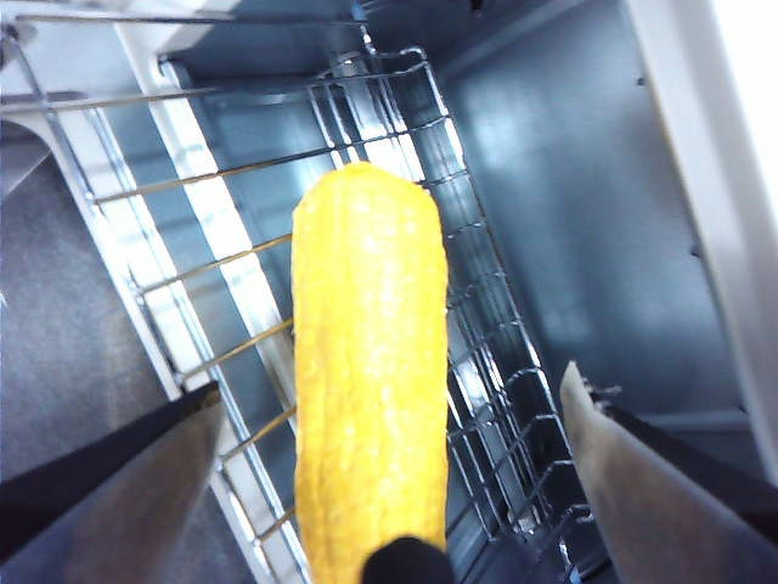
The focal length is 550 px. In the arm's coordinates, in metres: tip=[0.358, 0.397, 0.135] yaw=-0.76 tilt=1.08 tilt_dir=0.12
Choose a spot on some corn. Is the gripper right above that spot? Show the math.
Corn: pixel (368, 377)
Where the gripper would land: (398, 396)
Gap right in the picture: about -0.019 m
Gap up in the picture: about 0.000 m
Picture right, in the arm's axes = (cos(yaw), sin(yaw)) = (cos(-0.76), sin(-0.76)) = (0.725, -0.689)
Picture up, in the arm's axes = (-sin(yaw), cos(yaw)) = (0.689, 0.725)
Move = gap right * picture right + gap up * picture up = -0.019 * (0.725, -0.689) + 0.000 * (0.689, 0.725) = (-0.014, 0.013) m
Target = tip + move = (0.358, 0.397) + (-0.014, 0.013) = (0.344, 0.410) m
Distance to move = sqrt((-0.014)^2 + 0.013^2) = 0.019 m
Lined up (within 0.02 m)? 0.019 < 0.02, so yes
